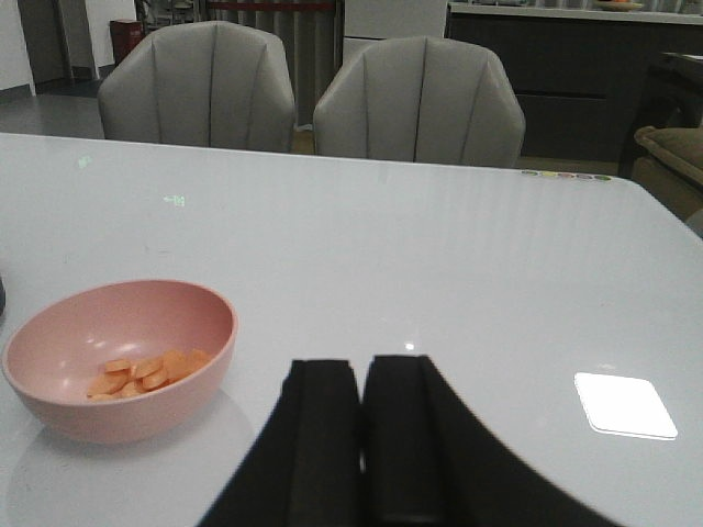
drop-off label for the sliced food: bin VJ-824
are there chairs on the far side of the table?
yes, there are two grey padded chairs on the far side of the table.
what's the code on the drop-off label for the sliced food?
bin VJ-824
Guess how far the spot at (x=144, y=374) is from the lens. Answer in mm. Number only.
350
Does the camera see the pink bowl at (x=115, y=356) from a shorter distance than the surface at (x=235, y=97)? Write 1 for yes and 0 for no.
1
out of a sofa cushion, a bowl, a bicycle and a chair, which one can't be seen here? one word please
bicycle
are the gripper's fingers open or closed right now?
closed, or very nearly
